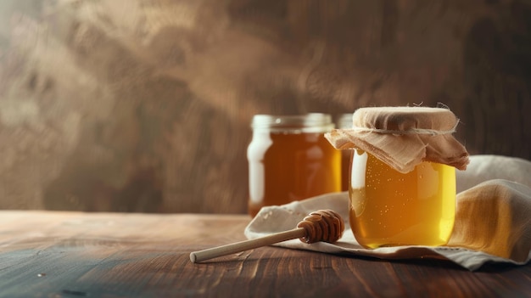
Give your best guess for how wide the blurred background jar at (291, 160) is. Answer in cm. -> 9.2 cm
Give your best guess for how wide the honey jar at (401, 175) is. Answer in cm. -> 8.3 cm
What length does the jar rim at (293, 122) have, in cm? -> 7.3 cm
Find the distance between the wooden honey dipper at (304, 232) and the honey jar at (401, 175). Answer in cm. -> 8.7 cm
What is the distance between the jar rim at (293, 122) and the blurred background jar at (291, 160), measured point to point, in cm? -> 3.5 cm
